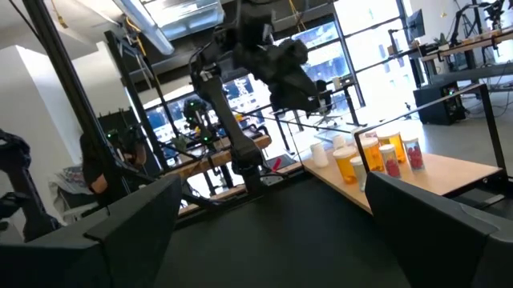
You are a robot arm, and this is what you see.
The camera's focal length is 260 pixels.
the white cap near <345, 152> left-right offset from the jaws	Right 169 millimeters.
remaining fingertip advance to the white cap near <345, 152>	389 millimeters.
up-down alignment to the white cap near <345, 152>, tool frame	Down 144 millimeters.
